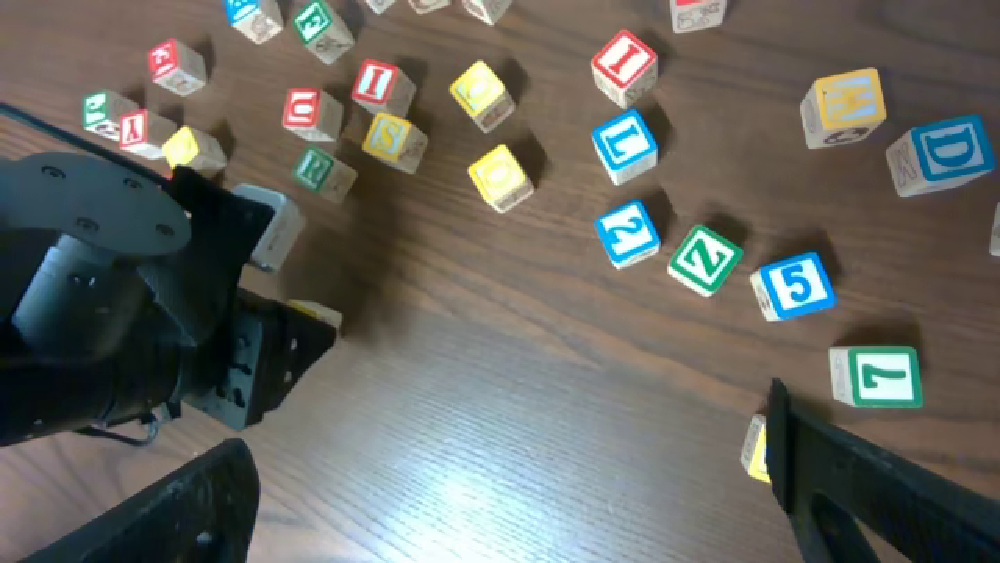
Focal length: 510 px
15 millimeters of clearance, enough for the green-lettered block at pixel (707, 257)? (Y/N) N
Pick the nearer of the yellow block at pixel (477, 88) and the green-lettered block at pixel (707, 257). The green-lettered block is nearer the lens.
What's the yellow block at pixel (477, 88)'s width? It's about 30 millimeters across.
